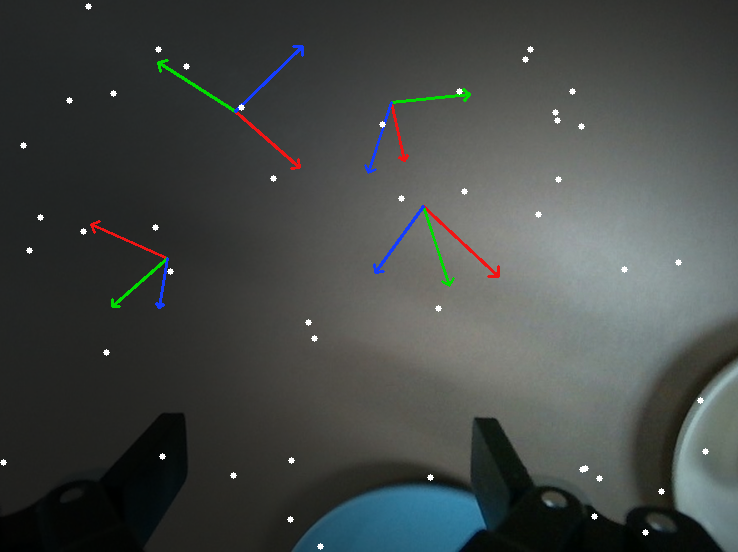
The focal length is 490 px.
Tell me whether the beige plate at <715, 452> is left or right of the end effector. right
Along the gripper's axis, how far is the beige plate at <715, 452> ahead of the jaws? 15.4 centimeters
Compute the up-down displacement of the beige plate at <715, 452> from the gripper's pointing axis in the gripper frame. 8.3 centimeters down
